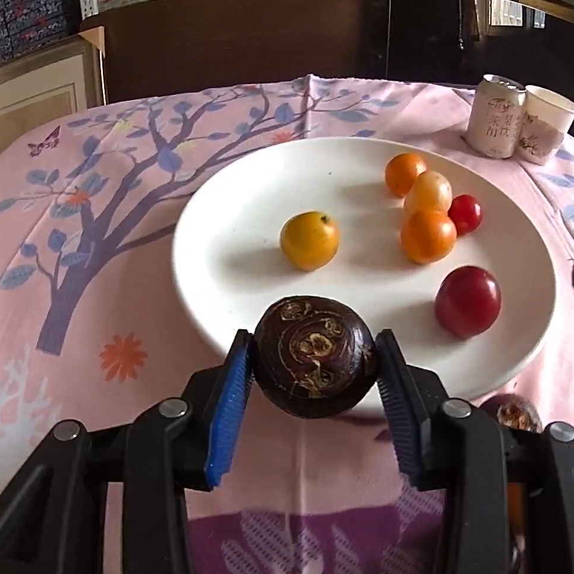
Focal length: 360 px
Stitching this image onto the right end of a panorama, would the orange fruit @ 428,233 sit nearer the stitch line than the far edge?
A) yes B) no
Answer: B) no
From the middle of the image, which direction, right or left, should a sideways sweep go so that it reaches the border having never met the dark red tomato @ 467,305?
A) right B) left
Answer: B) left
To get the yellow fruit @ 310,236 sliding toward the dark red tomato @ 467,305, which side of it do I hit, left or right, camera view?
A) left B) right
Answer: A) left
